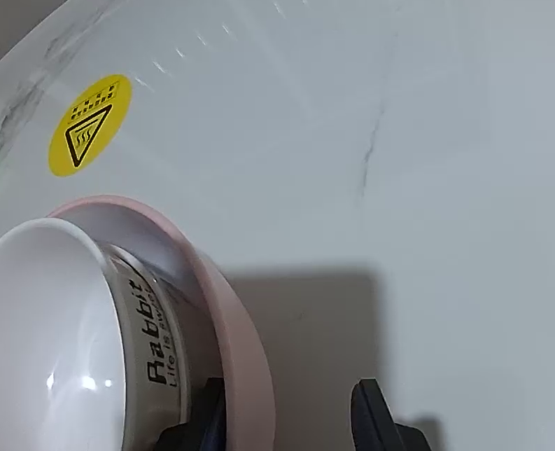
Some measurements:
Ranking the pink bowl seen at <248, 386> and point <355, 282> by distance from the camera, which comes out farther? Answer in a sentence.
Point <355, 282> is further.
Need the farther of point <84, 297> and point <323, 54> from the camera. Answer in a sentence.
It's point <323, 54>.
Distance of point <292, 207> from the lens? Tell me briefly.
Looks like 20.9 centimetres.
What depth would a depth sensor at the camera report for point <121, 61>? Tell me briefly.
Roughly 34.4 centimetres.
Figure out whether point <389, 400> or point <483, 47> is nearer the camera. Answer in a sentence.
Point <389, 400> is closest.
